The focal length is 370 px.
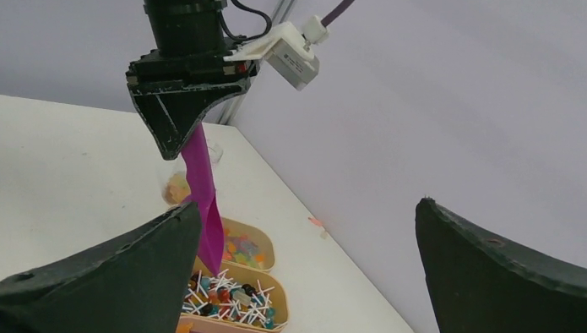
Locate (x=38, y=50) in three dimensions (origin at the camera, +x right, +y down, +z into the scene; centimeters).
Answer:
(-47.9, -21.9, 70.1)

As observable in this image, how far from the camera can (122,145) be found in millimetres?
714

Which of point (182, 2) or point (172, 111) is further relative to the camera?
point (172, 111)

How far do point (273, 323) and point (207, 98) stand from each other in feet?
1.137

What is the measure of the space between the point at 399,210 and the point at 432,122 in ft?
0.620

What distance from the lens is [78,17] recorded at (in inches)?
27.88

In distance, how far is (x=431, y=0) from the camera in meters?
0.704

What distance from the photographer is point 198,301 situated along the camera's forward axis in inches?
18.97

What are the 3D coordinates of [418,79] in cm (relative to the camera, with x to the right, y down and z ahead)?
(25.2, -17.4, 71.9)

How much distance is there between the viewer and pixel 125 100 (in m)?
0.870

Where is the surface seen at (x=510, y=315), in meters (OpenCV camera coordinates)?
(0.048, 0.033, 0.078)

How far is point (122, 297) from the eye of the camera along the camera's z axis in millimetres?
88

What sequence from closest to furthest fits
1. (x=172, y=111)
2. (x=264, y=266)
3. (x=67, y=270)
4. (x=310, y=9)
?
(x=67, y=270)
(x=172, y=111)
(x=264, y=266)
(x=310, y=9)

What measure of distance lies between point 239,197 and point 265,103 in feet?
1.070

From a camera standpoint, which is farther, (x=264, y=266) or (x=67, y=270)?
(x=264, y=266)

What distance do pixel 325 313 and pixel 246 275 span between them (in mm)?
170

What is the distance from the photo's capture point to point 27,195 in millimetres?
511

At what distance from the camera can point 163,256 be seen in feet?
0.367

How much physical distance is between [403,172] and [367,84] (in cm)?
21.2

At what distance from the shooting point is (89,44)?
75.0 cm

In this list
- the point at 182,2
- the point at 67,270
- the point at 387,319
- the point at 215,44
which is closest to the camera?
the point at 67,270

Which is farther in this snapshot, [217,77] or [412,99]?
[412,99]

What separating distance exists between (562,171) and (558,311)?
625 millimetres
